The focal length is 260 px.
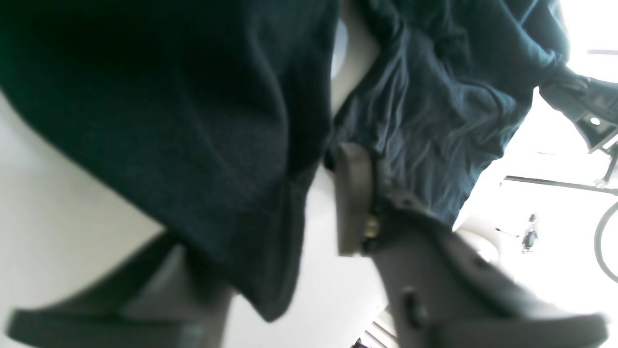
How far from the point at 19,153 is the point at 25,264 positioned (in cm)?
3.0

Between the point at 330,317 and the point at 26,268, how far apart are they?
13.6 centimetres

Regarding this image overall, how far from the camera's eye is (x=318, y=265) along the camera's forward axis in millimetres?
141

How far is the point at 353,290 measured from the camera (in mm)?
163

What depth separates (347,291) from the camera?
16.0 cm

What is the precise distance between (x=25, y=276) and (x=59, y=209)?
0.066ft

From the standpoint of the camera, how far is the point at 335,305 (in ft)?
0.508

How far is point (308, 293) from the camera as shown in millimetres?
141

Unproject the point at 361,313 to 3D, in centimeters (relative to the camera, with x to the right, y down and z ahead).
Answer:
(3.1, 8.9, 17.2)

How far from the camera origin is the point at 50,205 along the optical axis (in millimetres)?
70

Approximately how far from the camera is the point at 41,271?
0.072 metres

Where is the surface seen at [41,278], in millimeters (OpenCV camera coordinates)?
(-77, 28, 72)

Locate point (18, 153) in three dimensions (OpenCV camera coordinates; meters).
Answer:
(-0.075, -0.006, 0.065)

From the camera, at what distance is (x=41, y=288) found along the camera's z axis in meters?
0.073

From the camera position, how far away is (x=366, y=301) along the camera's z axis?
0.565ft
